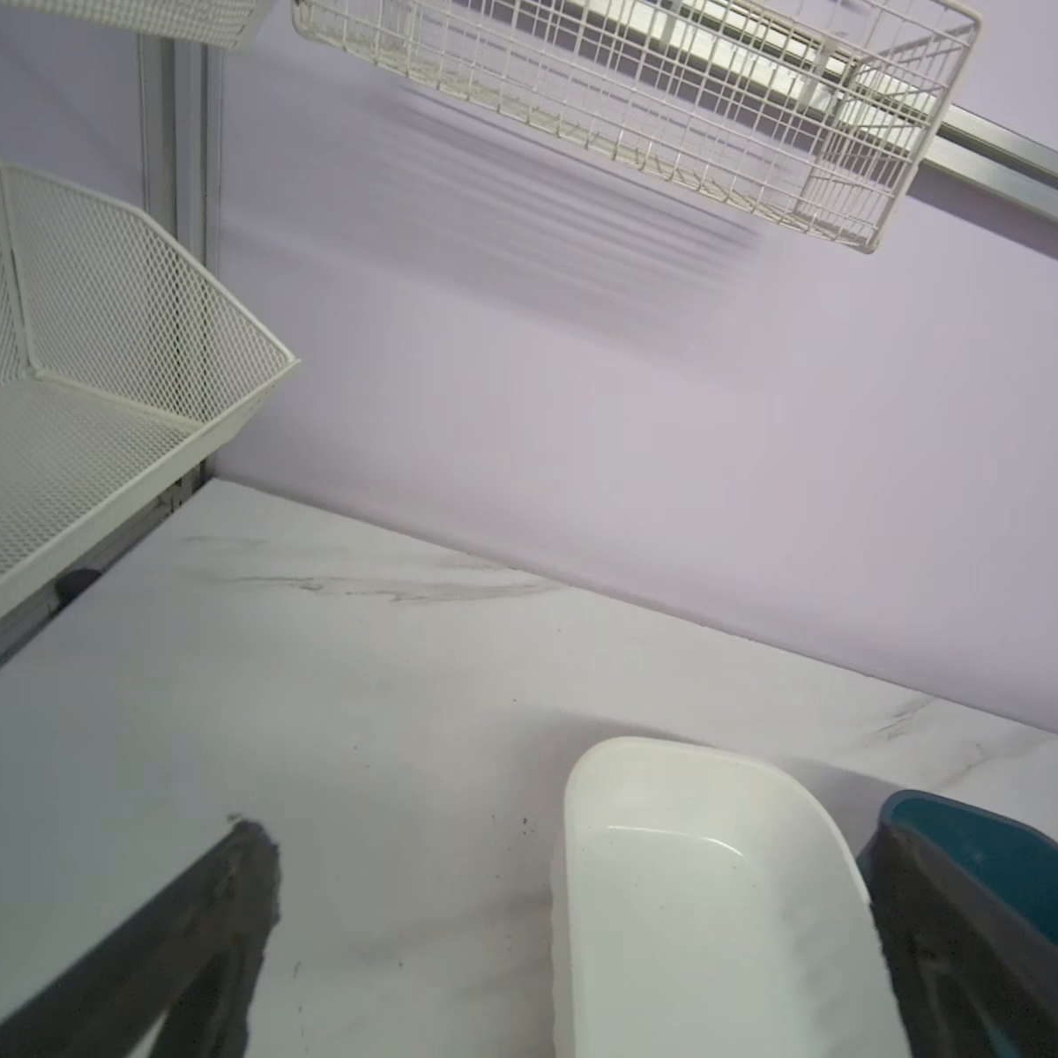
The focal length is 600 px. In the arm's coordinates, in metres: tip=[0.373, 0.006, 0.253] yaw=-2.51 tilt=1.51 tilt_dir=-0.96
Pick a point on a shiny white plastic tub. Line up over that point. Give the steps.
Shiny white plastic tub: at (715, 938)
Spot straight below the gripper: below the picture
Offset right in the picture ~ 0.161 m
Offset up in the picture ~ 0.118 m
Picture right, in the arm's axes = (cos(yaw), sin(yaw)) = (cos(-2.51), sin(-2.51)) = (-0.807, -0.590)
Picture up, in the arm's axes = (-sin(yaw), cos(yaw)) = (0.590, -0.807)
Move = offset right * picture right + offset up * picture up = 0.161 * (-0.807, -0.590) + 0.118 * (0.590, -0.807) = (-0.060, -0.190) m
Goal = tip + move = (0.373, 0.006) + (-0.060, -0.190) = (0.313, -0.184) m
Length of the move = sqrt((-0.060)**2 + (-0.190)**2) = 0.199 m
Lined up before the move (within 0.02 m)? 0.199 >= 0.02, so no
